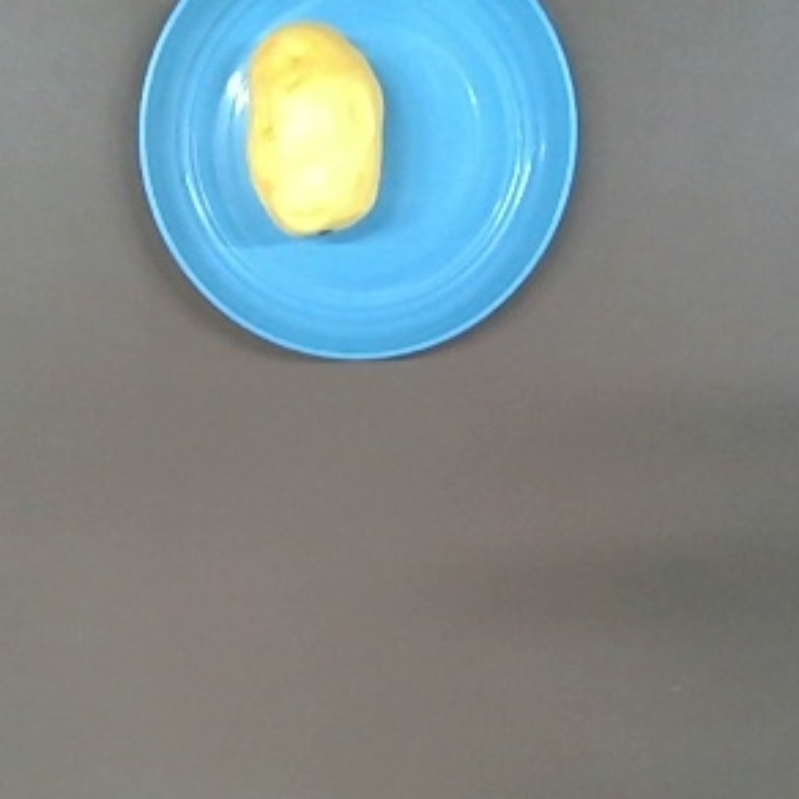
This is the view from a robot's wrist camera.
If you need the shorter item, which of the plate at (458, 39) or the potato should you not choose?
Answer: the plate
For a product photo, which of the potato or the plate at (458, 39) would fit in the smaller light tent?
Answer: the potato
